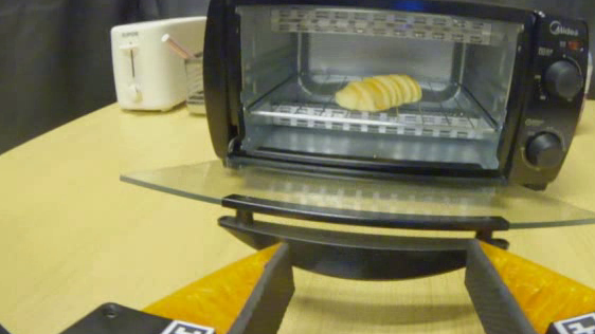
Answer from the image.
Q1. Which is the more distant of the spot at pixel [187, 123] and the spot at pixel [266, 59]?
A. the spot at pixel [187, 123] B. the spot at pixel [266, 59]
A1. A

Q2. Please give distance of the spot at pixel [266, 59] from the spot at pixel [475, 160].
A. 88 mm B. 252 mm C. 125 mm D. 178 mm
A2. B

Q3. The spot at pixel [231, 58] nearer to the lens than the spot at pixel [179, 53]?
A. No B. Yes
A3. B

Q4. Estimate depth: the spot at pixel [501, 177].
A. 291 mm B. 451 mm
A4. A

Q5. What's the range from the camera to the spot at pixel [587, 60]?
A. 612 mm B. 354 mm C. 118 mm D. 205 mm
A5. D

Q6. Find the distance between the spot at pixel [587, 60] and the spot at pixel [501, 177].
A. 152 mm B. 290 mm
A6. A

